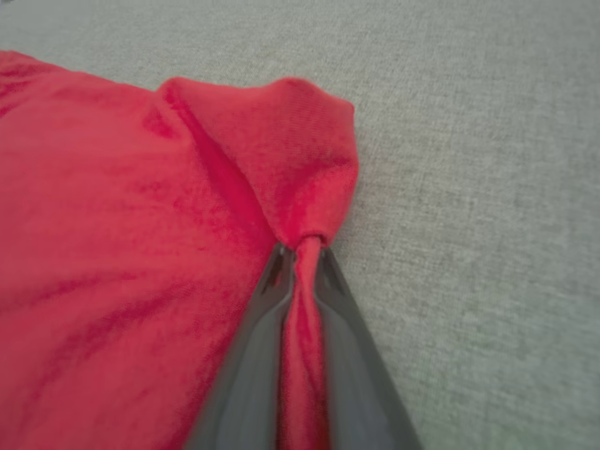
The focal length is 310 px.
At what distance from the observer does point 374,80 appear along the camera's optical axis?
12.8cm

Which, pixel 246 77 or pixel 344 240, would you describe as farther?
pixel 246 77

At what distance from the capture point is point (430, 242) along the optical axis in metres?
0.089

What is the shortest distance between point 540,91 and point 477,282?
8.8 cm

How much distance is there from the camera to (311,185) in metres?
0.097

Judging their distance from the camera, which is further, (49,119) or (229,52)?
(229,52)

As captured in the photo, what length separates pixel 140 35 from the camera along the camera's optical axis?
180mm

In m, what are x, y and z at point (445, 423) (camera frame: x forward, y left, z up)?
(0.068, -0.032, -0.044)

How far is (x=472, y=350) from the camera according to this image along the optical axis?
0.074 m

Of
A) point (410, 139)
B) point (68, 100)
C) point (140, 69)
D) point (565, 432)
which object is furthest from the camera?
point (140, 69)

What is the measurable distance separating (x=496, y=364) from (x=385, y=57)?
125 millimetres

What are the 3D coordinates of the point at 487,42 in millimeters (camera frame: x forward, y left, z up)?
(137, -84, 82)

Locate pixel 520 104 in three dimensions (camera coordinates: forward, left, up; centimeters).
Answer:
(11.4, -8.1, 4.4)

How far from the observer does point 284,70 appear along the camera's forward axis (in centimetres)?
14.0

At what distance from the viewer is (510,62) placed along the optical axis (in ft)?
0.419

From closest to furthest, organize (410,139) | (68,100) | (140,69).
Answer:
1. (410,139)
2. (68,100)
3. (140,69)

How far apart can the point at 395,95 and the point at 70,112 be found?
138mm

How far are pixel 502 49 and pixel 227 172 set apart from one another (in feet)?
0.427

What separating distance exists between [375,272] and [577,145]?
0.083 meters

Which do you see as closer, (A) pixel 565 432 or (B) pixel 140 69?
(A) pixel 565 432

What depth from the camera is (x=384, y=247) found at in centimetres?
9.0

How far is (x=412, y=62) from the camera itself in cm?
13.3

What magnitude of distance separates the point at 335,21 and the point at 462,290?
0.149 meters
